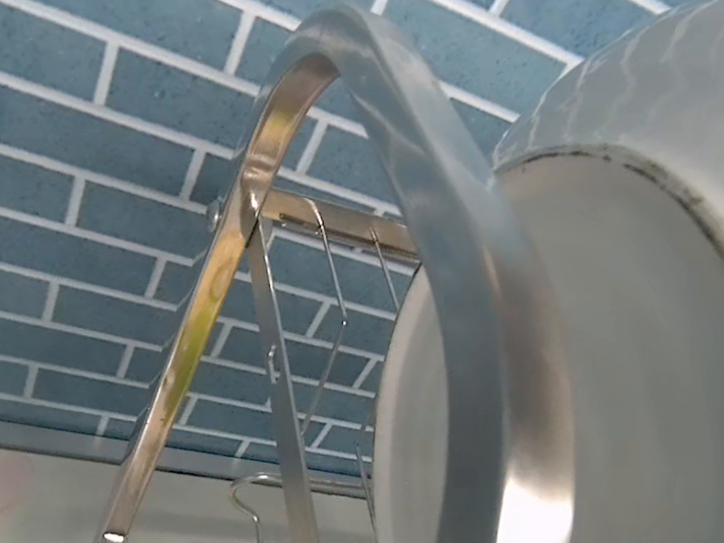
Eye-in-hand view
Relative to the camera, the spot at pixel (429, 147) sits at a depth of 12 centimeters.
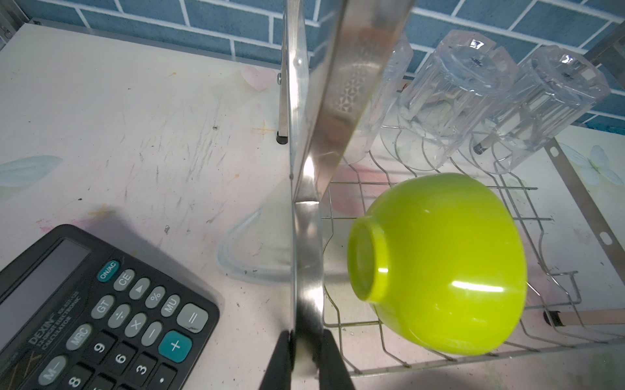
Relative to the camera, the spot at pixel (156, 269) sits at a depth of 19 centimeters.
